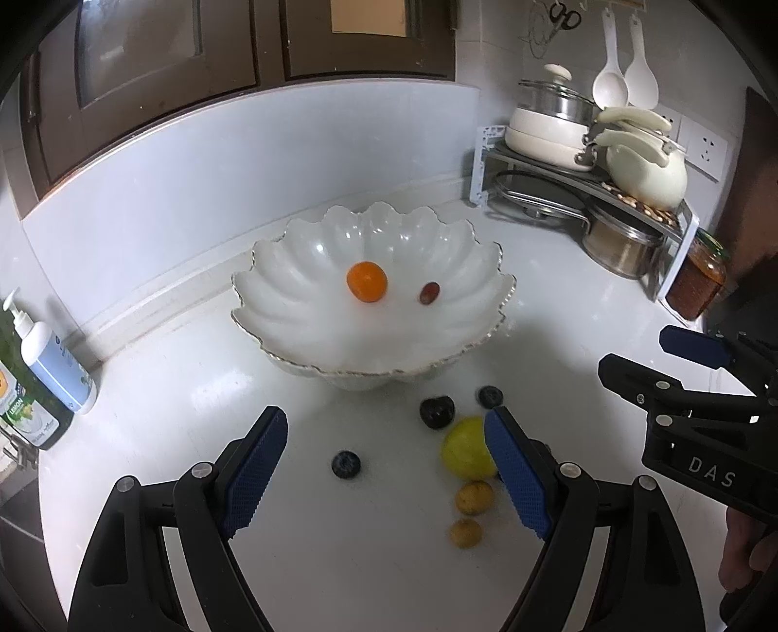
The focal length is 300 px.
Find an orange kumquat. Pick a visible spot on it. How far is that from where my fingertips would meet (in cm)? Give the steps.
Where the fingertips would meet: pixel (385, 408), depth ≈ 13.1 cm
Orange kumquat: pixel (367, 281), depth ≈ 31.3 cm
Forward = object depth − fingertip depth = 31.3 − 13.1 = 18.2 cm
Right of the fingertips ≈ -1.9 cm
Down from the fingertips ≈ -8.7 cm
Distance = √(forward² + right² + down²) = √(18.2² + (-1.9)² + (-8.7)²) = 20.3 cm
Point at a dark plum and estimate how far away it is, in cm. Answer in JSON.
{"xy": [436, 412], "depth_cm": 22.8}
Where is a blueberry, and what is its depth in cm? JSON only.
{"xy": [490, 396], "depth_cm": 24.3}
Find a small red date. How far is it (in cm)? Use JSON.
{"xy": [429, 293], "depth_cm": 32.6}
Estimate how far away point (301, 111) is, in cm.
30.4
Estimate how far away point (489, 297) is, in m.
0.287
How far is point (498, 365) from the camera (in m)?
0.281
